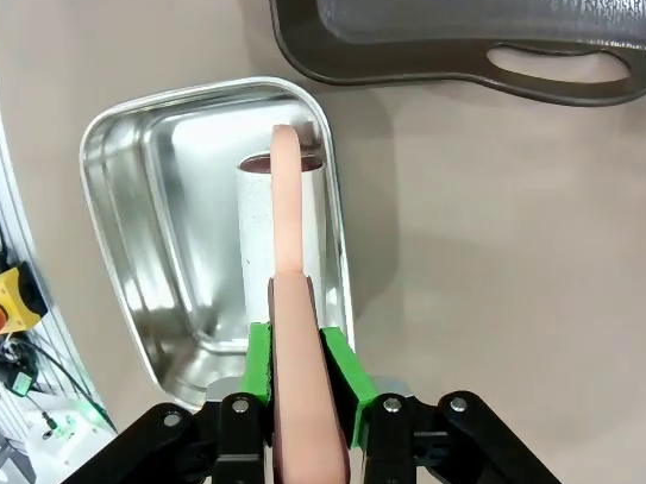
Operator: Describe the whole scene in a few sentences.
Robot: A black gripper with green pads reaches in from the bottom, holding a long, smooth, peach-coloured object above a rectangular metal tray that has a white cylinder in it. Part of a dark pan or tray with a looped handle is at the top right of the beige surface. At the left edge there are metal rails, cables, and a yellow and black device with a red part.
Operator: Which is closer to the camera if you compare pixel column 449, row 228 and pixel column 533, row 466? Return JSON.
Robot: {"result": "pixel column 533, row 466"}
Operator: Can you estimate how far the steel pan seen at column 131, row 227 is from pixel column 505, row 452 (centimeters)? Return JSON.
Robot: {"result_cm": 21.8}
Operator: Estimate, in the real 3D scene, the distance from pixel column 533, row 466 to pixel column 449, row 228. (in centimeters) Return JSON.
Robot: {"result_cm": 17.5}
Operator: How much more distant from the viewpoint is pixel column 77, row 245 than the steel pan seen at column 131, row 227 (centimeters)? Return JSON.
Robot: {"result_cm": 4.6}
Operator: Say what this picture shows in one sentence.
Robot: A robot gripper with green pads holds a long peach-coloured object over a shiny metal tray with a white cylinder in it, on a beige surface.
